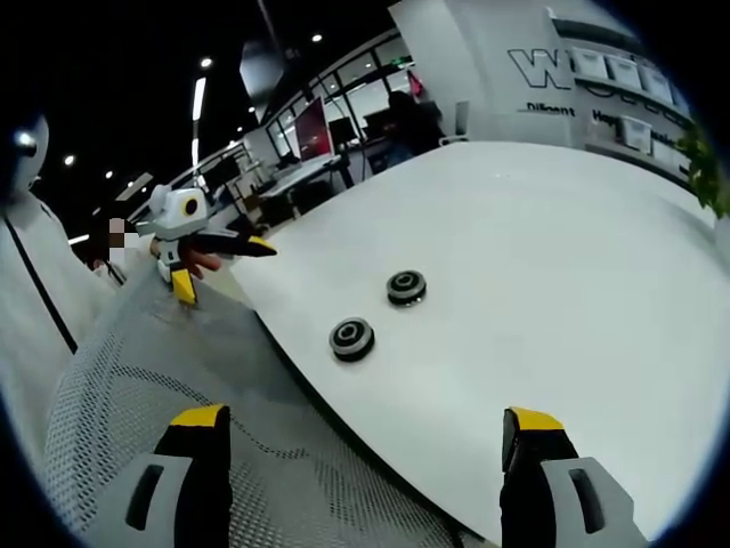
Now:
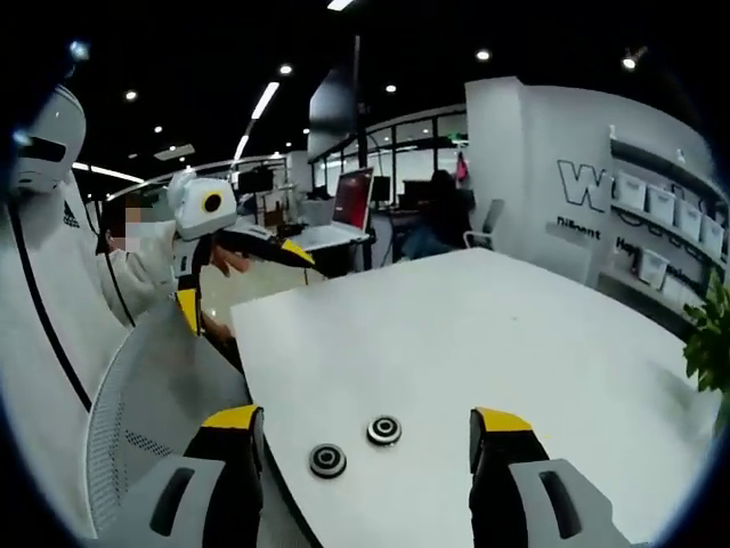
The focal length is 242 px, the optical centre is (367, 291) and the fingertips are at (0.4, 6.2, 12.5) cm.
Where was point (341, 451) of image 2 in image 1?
[364, 321]
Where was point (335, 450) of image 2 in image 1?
[357, 322]
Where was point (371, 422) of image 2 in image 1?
[388, 282]
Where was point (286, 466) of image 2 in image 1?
[306, 363]
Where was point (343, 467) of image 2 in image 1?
[369, 340]
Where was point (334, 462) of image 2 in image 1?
[358, 335]
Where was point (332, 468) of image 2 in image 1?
[356, 342]
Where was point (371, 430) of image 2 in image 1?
[390, 290]
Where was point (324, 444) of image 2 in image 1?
[343, 321]
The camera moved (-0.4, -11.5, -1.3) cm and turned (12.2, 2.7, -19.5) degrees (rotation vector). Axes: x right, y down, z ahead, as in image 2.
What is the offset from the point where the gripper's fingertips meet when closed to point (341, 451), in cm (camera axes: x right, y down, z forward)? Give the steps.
Match in image 1: (364, 321)
Lens distortion: too large to triangulate
Depth ≈ 23.6 cm
Right of the camera ≈ -3.0 cm
Down from the camera ≈ 18.7 cm
From the fingertips = (right, down, depth) - fingertips = (-3.0, 18.7, 23.6) - (0.4, 6.2, 12.5) = (-3.4, 12.5, 11.1) cm
Is that point where the fingertips would close? no
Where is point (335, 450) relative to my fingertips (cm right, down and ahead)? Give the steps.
Match in image 1: (357, 322)
Lens distortion: too large to triangulate
Depth ≈ 23.7 cm
Right of the camera ≈ -3.7 cm
Down from the camera ≈ 18.6 cm
From the fingertips = (right, down, depth) - fingertips = (-3.7, 18.6, 23.7) - (0.4, 6.2, 12.5) = (-4.1, 12.4, 11.2) cm
Is that point where the fingertips would close? no
